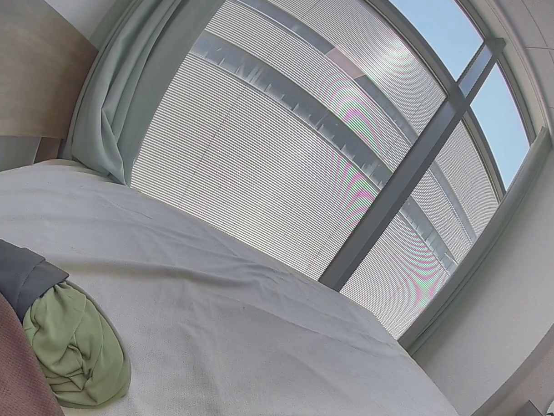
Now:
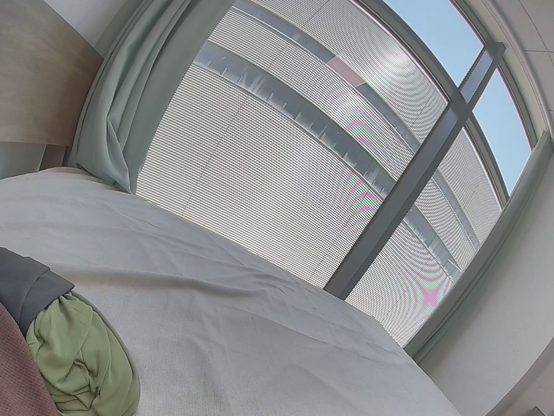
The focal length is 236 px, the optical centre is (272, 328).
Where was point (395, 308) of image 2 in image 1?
[390, 300]
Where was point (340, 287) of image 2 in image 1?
[334, 279]
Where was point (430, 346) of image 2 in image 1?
[424, 338]
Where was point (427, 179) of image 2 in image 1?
[424, 172]
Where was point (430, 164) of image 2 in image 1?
[426, 157]
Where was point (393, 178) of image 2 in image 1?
[390, 170]
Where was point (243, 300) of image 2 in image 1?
[235, 290]
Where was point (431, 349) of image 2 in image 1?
[426, 341]
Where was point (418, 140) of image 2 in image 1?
[416, 133]
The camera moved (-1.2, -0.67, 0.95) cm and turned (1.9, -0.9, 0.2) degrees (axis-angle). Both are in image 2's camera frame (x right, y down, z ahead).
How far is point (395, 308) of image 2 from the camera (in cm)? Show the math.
Match in image 1: (390, 300)
Lens distortion: too large to triangulate
Depth ≈ 167.7 cm
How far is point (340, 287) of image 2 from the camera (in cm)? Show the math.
Match in image 1: (334, 279)
Lens distortion: small
Without the rotation = (334, 279) rotated by (-1.9, 0.9, -0.2) degrees = (337, 287)
Disparity in x = 337 - 340 = -3 px, too small to triangulate
Depth ≈ 145.5 cm
